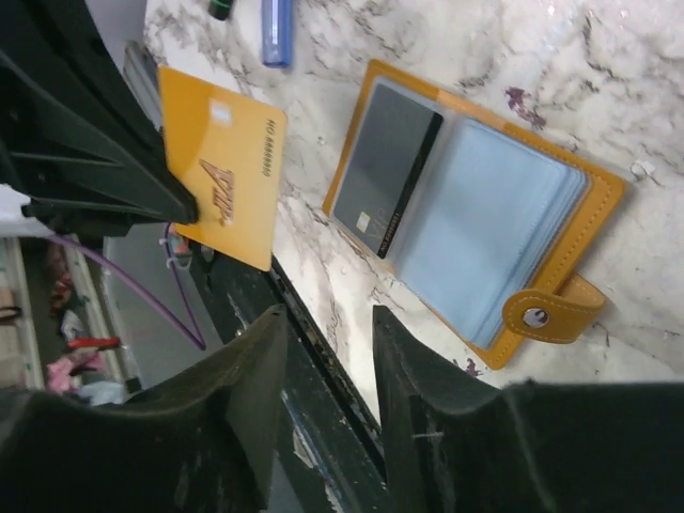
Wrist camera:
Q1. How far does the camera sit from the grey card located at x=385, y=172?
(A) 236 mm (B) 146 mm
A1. A

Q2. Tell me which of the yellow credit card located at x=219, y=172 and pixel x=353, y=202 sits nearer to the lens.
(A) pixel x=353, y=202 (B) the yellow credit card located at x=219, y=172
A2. B

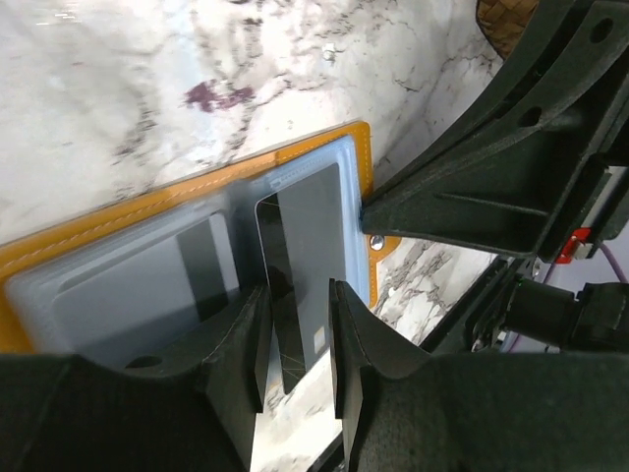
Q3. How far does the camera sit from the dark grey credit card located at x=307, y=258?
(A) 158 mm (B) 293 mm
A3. A

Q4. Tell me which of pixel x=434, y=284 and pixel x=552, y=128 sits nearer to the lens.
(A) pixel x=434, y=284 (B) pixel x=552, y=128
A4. B

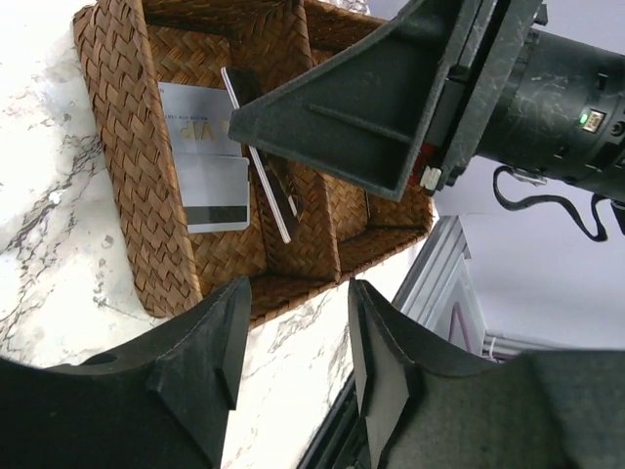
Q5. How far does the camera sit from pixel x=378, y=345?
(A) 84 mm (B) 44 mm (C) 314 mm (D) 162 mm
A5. A

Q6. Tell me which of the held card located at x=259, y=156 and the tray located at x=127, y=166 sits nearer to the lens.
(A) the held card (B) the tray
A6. A

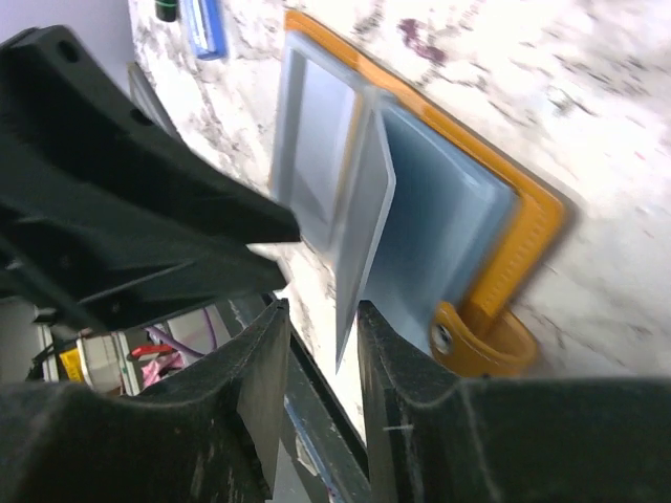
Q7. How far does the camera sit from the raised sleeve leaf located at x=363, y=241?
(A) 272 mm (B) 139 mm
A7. B

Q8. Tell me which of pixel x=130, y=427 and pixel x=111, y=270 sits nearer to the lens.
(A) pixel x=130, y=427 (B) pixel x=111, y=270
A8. A

